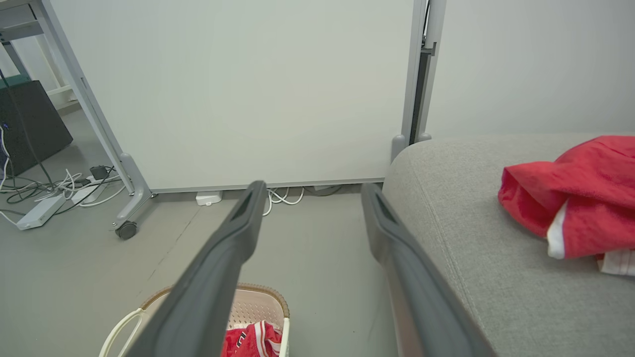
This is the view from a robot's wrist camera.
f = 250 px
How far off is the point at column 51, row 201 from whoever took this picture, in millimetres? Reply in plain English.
Measured from the camera, the point at column 51, row 201 is 1022 millimetres away.
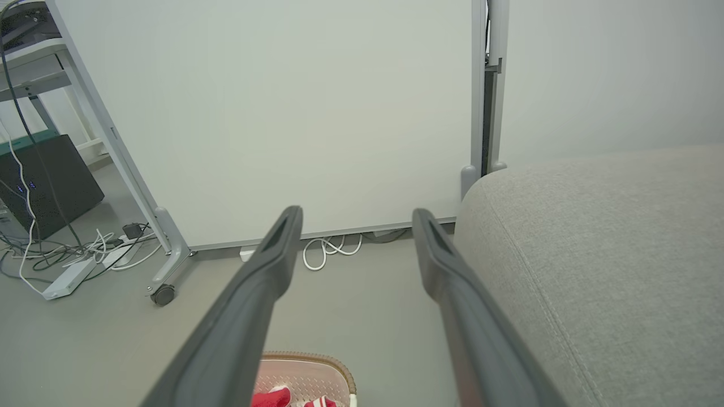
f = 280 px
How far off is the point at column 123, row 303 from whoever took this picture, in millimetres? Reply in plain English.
Measured from the camera, the point at column 123, row 303 is 864 millimetres away.
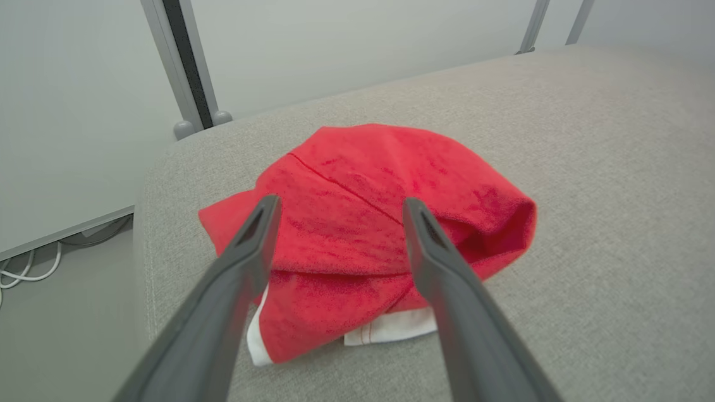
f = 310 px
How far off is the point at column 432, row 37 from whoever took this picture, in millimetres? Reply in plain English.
Measured from the camera, the point at column 432, row 37 is 856 millimetres away.
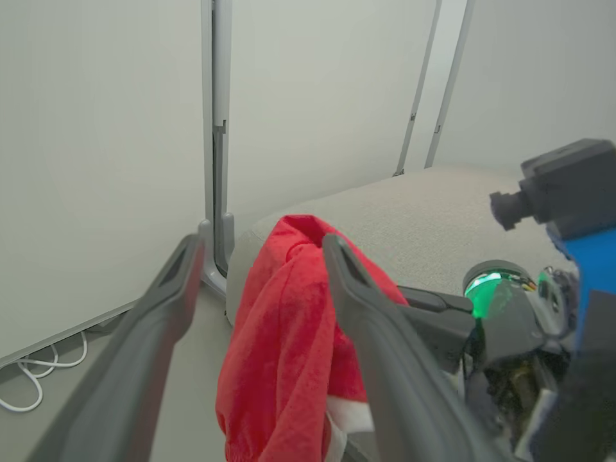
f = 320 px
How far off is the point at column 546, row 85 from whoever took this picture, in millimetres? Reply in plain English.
Measured from the camera, the point at column 546, row 85 is 1228 millimetres away.
